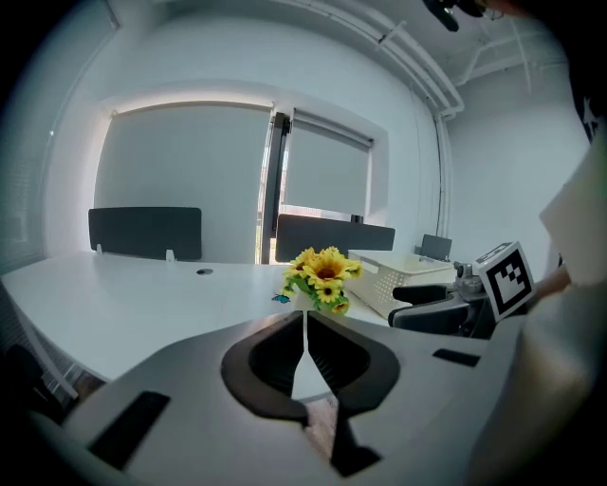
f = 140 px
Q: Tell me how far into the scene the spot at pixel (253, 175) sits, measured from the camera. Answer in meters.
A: 0.750 m.
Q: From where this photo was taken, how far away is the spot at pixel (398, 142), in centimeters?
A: 90.7 cm.
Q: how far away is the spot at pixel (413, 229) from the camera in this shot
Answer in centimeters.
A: 111.2 cm.
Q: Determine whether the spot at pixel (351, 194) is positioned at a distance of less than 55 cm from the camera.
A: No.
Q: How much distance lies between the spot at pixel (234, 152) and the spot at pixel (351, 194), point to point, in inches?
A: 33.5 in.
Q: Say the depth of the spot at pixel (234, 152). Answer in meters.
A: 0.691 m.
